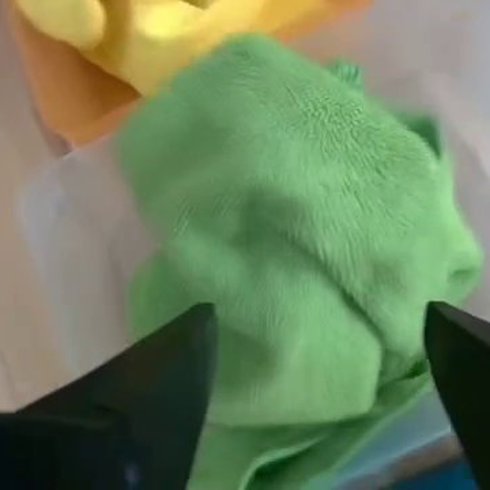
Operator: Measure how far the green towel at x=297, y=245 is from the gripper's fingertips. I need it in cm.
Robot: 4.4
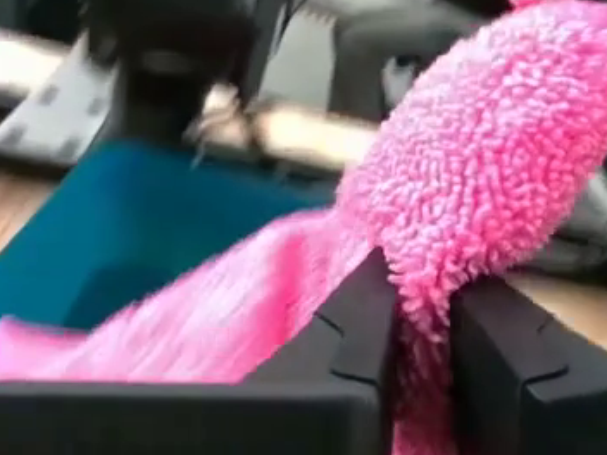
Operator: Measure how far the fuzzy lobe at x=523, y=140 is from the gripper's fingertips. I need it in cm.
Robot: 3.5
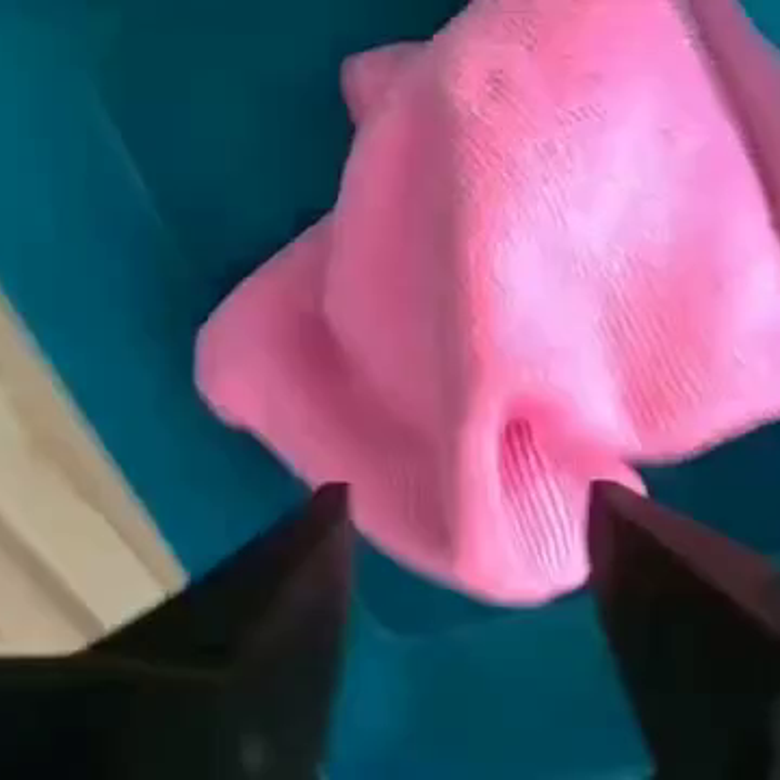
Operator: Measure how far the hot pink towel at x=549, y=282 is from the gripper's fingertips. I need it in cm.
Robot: 4.9
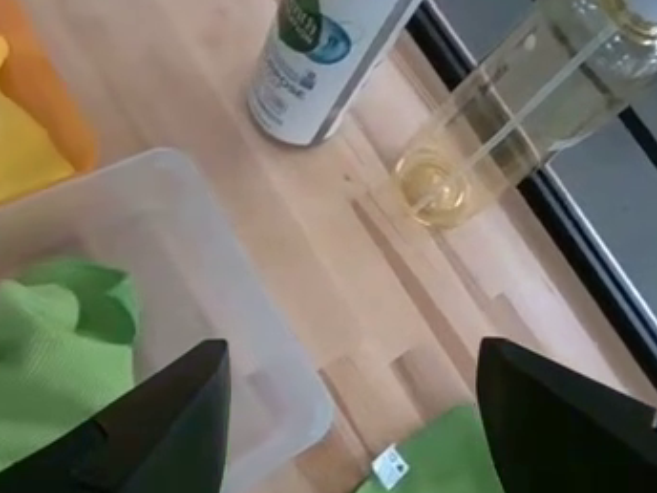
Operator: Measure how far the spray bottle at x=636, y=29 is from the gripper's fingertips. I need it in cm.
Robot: 26.3
